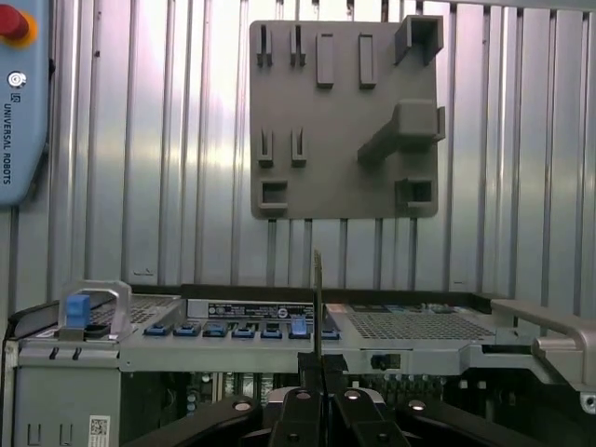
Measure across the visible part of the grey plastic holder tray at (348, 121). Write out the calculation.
Actual span ~ 21.6 cm
Edge pixels: (346, 22), (349, 217)
Span in pixels = sqrt((349 - 346)**2 + (217 - 22)**2) = 195 px
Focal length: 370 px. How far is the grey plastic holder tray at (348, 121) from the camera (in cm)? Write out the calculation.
Distance from the camera = focal length * actual span / span in pixels = 370 * 21.6 / 195 = 41.0 cm
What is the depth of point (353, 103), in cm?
40.6
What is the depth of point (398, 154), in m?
0.408
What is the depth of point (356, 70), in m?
0.405
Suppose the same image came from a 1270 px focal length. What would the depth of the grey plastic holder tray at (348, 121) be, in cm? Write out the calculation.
Distance from the camera = focal length * actual span / span in pixels = 1270 * 21.6 / 195 = 140.7 cm
